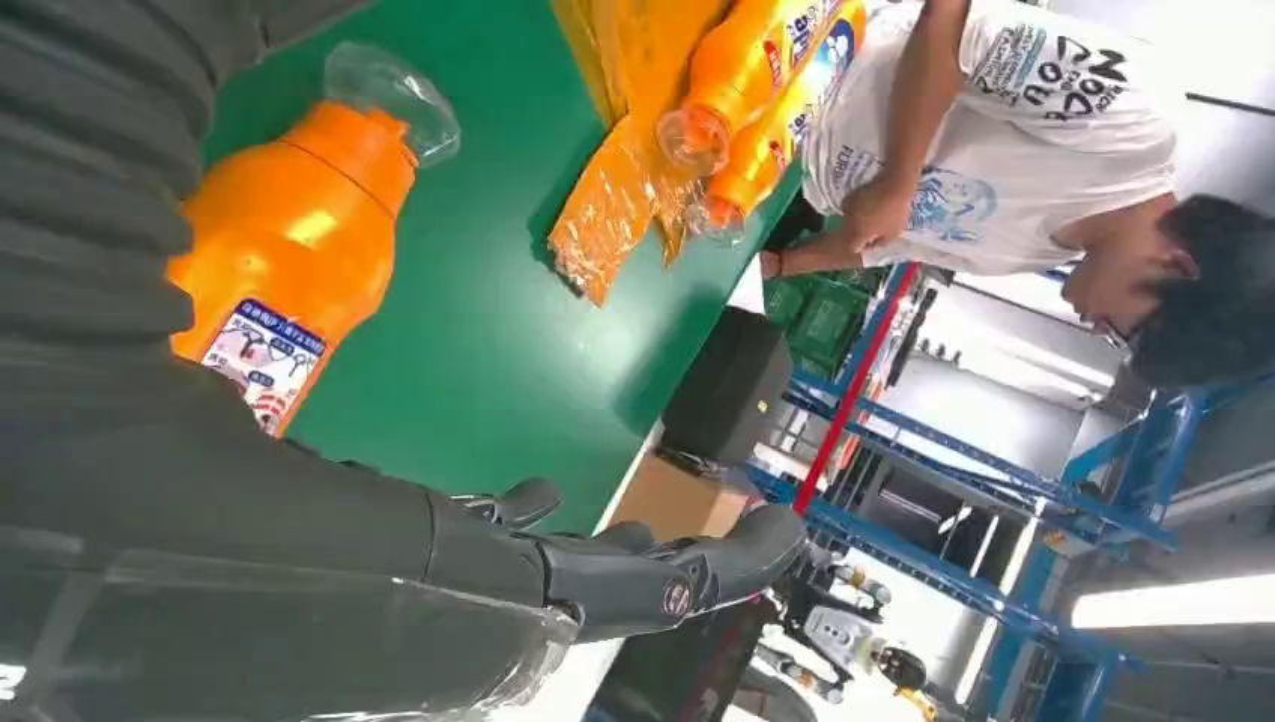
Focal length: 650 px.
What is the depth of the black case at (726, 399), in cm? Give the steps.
Physical size ~ 21.2 cm
Edge pixels: (696, 455), (769, 322)
Size in pixels = sqrt((769 - 696)**2 + (455 - 322)**2) = 152 px
Depth = focal length * physical size / size in pixels = 650 * 21.2 / 152 = 90.7 cm
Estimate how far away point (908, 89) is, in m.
0.820
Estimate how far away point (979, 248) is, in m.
0.963
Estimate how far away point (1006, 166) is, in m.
0.841
